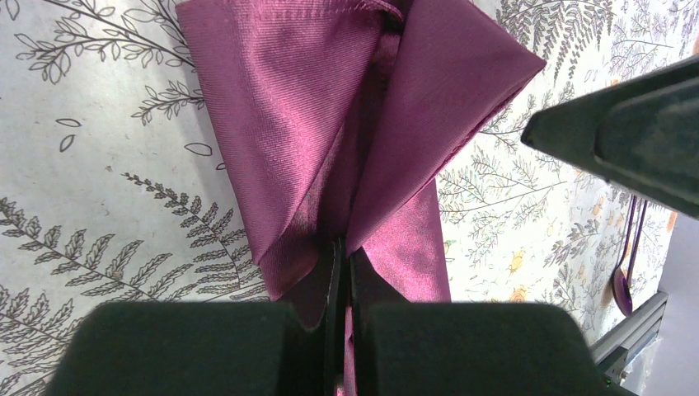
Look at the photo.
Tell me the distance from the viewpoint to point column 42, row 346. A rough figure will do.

It's about 4 in away.

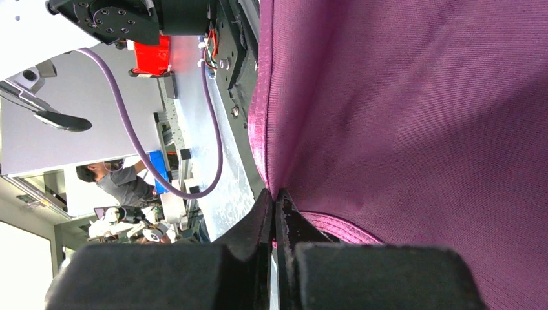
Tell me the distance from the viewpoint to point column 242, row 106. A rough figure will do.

It's about 12 in away.

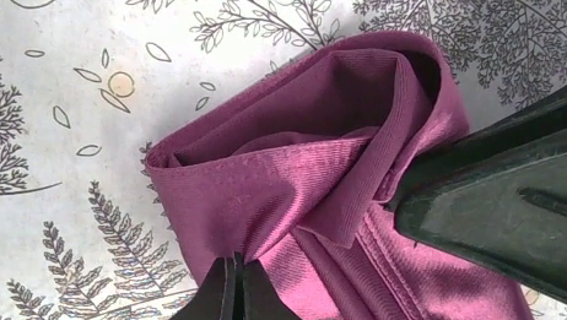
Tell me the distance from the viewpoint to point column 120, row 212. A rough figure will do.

It's about 6 in away.

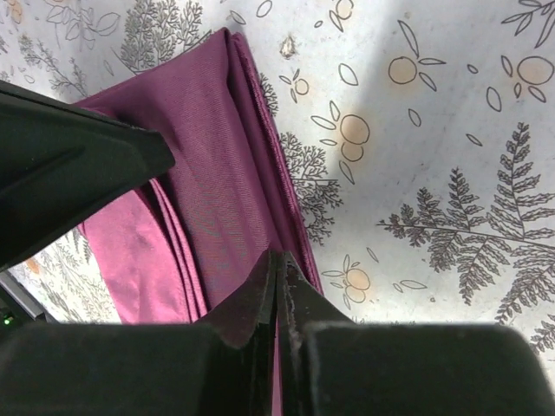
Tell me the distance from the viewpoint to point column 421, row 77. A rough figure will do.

It's about 4 in away.

